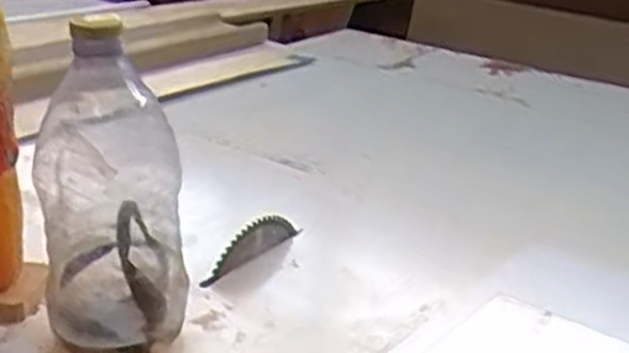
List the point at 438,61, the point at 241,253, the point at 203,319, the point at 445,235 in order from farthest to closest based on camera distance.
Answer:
1. the point at 438,61
2. the point at 445,235
3. the point at 241,253
4. the point at 203,319

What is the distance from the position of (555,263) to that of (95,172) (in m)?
0.744

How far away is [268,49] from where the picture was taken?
5.646ft

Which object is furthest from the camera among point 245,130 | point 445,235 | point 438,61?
point 438,61

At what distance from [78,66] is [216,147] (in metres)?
0.577

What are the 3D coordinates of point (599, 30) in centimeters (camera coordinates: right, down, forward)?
(92.9, -47.6, 268.8)

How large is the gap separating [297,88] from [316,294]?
744 millimetres

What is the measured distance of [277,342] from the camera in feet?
2.473

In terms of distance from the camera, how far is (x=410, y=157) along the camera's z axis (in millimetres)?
1367

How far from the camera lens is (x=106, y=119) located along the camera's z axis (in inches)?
25.92

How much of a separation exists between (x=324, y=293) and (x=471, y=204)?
0.499m

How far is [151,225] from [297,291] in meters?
0.182

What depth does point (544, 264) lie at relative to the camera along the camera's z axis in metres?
1.157

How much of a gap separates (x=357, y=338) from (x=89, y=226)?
0.872 feet

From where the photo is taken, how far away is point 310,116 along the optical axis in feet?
4.816

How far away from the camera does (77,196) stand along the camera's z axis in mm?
675

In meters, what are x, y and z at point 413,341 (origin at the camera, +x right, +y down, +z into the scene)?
(0.093, 0.156, 0.777)

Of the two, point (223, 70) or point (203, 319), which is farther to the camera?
point (223, 70)

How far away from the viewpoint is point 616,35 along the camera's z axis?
2700 mm

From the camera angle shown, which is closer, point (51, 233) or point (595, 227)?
point (51, 233)

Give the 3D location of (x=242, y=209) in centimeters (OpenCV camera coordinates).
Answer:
(-10.2, 4.7, 118.2)

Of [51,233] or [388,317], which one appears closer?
[51,233]

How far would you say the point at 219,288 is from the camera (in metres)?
0.840
